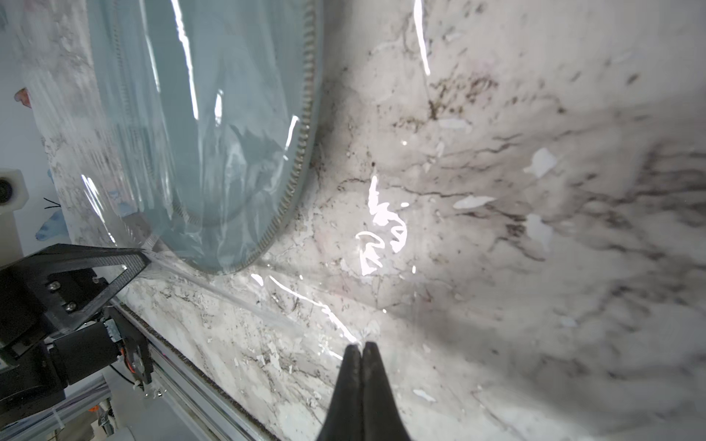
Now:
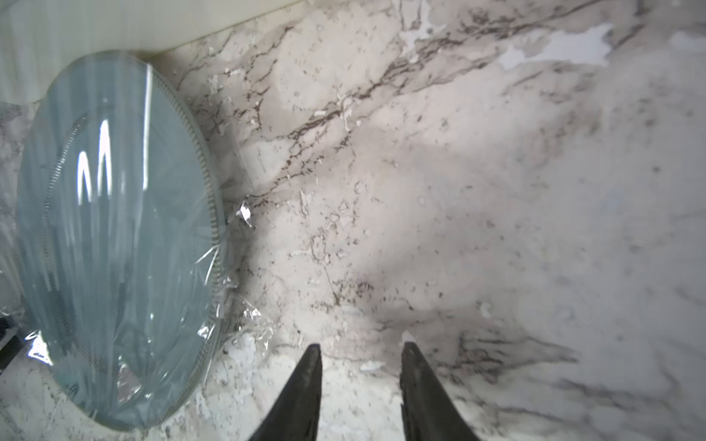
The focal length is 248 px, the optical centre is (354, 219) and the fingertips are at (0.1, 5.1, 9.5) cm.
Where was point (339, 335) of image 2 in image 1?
[430, 162]
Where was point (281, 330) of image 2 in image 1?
[350, 162]
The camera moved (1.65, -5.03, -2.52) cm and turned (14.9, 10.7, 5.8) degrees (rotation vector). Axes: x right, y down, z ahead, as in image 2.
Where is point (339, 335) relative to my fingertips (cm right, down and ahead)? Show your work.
Same point in image 1: (430, 162)
Lens distortion: small, but non-square pixels can throw off triangulation
Depth ≈ 12.2 cm
Right of the camera ≈ -0.7 cm
Down from the camera ≈ 5.4 cm
Offset = (right, down, depth) − fingertips = (-0.7, 5.4, 12.2) − (0.1, 5.1, 9.5) = (-0.8, 0.3, 2.7) cm
Between the fingers? no
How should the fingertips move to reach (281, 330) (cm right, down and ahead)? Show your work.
Same point in image 1: (350, 162)
Lens distortion: small, but non-square pixels can throw off triangulation
Depth ≈ 13.5 cm
Right of the camera ≈ -4.0 cm
Down from the camera ≈ 5.7 cm
Offset = (right, down, depth) − fingertips = (-4.0, 5.7, 13.5) − (0.1, 5.1, 9.5) = (-4.1, 0.6, 4.0) cm
Between the fingers? no
